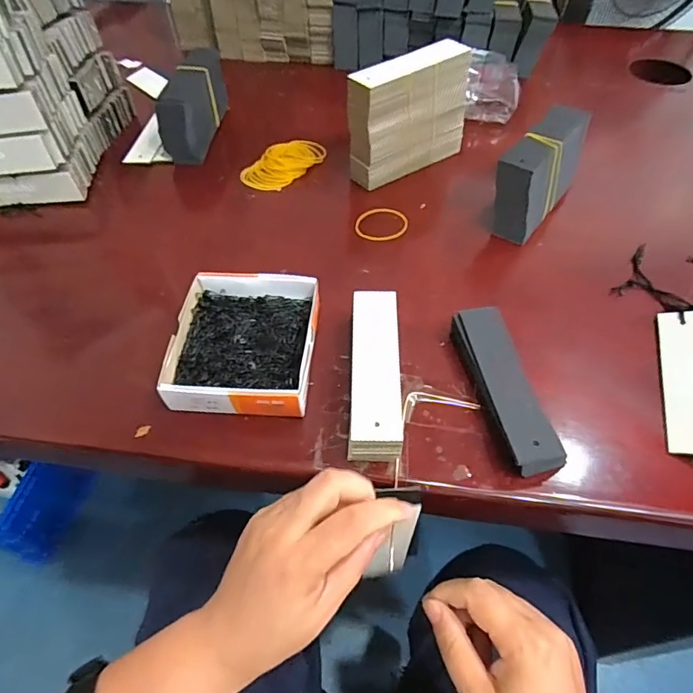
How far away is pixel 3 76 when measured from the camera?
39.4 centimetres

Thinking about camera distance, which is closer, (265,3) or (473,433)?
(473,433)

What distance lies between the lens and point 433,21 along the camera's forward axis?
611mm

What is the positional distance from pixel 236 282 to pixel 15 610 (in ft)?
3.045

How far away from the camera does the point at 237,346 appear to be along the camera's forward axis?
1.207ft

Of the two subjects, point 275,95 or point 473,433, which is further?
point 275,95

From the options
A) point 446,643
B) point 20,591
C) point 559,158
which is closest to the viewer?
point 446,643

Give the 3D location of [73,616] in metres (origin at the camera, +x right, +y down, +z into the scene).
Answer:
(-0.534, 0.527, 0.950)

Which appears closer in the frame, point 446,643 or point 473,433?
point 446,643

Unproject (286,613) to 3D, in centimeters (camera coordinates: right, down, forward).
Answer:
(-3.2, 14.3, 25.9)

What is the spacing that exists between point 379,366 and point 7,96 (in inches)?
15.21

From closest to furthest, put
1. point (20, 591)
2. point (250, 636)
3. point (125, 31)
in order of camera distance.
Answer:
point (250, 636) < point (20, 591) < point (125, 31)

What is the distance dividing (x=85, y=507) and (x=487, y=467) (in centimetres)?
92.1

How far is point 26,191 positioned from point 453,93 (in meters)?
0.431

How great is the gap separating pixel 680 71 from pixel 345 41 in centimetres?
46.1

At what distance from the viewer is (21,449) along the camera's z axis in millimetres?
955

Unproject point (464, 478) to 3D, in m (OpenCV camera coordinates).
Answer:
(0.077, 0.086, 0.317)

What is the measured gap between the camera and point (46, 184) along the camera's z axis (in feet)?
1.537

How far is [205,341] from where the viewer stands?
0.366 metres

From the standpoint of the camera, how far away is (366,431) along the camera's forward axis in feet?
1.006

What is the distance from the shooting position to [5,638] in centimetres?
90.4

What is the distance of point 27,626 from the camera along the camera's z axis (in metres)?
0.921

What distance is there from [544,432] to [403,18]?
56.5cm
